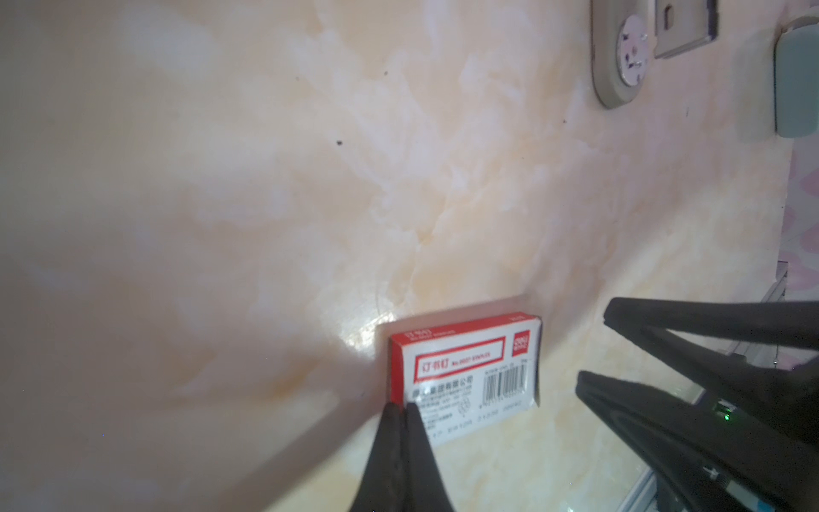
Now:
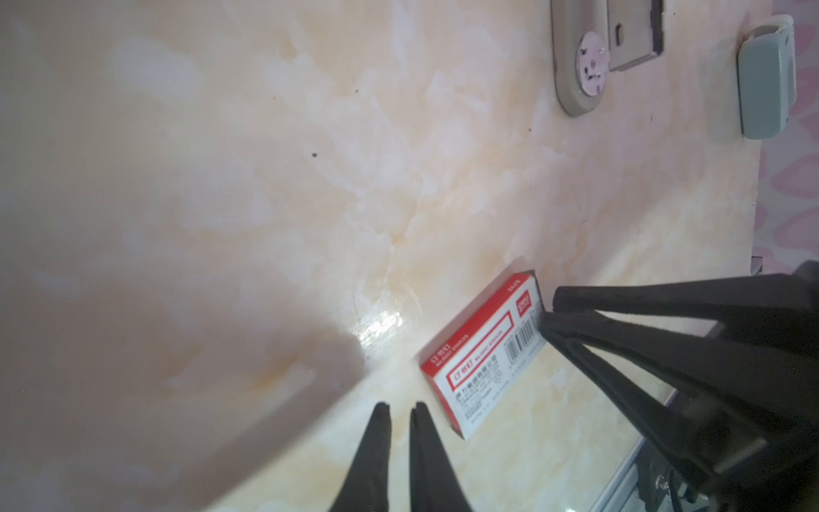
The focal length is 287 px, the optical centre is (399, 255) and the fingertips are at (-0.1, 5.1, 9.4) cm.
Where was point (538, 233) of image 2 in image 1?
[569, 233]
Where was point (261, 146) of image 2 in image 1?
[283, 132]
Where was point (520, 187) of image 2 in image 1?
[552, 184]
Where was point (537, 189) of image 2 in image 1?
[569, 185]
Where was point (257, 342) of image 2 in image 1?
[273, 348]
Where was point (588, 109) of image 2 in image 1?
[625, 101]
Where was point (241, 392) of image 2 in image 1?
[256, 402]
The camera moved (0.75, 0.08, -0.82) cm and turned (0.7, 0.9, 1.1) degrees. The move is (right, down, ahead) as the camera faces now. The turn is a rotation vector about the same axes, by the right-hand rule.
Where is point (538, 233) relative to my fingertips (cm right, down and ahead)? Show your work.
In image 1: (569, 233)
Lens distortion: small
With the camera's turn undone = (569, 233) rotated by (-0.7, -0.9, -1.1) degrees = (562, 234)
Parallax in x = 562 - 538 = 24 px
Pixels from centre = 562 - 399 = 163 px
Depth = (focal length × move right - pixels from centre × move ahead) / parallax = (287 × 0.75 - 163 × (-0.82)) / 24 = (215.25 - (-133.66)) / 24 = 348.91 / 24 = 14.5 cm
Right of the camera = (x - centre x) × depth / focal length = (538 - 399) × 14.5 / 287 = 7.0 cm
Down from the camera = (y - centre y) × depth / focal length = (233 - 255) × 14.5 / 287 = -1.1 cm
From the fingertips = (right, down, depth) - fingertips = (7.0, -1.1, 14.5) - (-0.1, 5.1, 9.4) = (7.1, -6.2, 5.1) cm
Between the fingers? no
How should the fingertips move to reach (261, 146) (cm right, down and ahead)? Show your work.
In image 1: (283, 132)
Lens distortion: small
With the camera's turn undone = (283, 132) rotated by (-0.7, -0.9, -1.1) degrees = (276, 138)
Parallax in x = 276 - 261 = 15 px
Pixels from centre = 276 - 399 = -123 px
Depth = (focal length × move right - pixels from centre × move ahead) / parallax = (287 × 0.75 - (-123) × (-0.82)) / 15 = (215.25 - 100.86) / 15 = 114.39 / 15 = 7.6 cm
Right of the camera ≈ -3.6 cm
Down from the camera ≈ -2.7 cm
From the fingertips = (right, down, depth) - fingertips = (-3.6, -2.7, 7.6) - (-0.1, 5.1, 9.4) = (-3.5, -7.8, -1.8) cm
Between the fingers? no
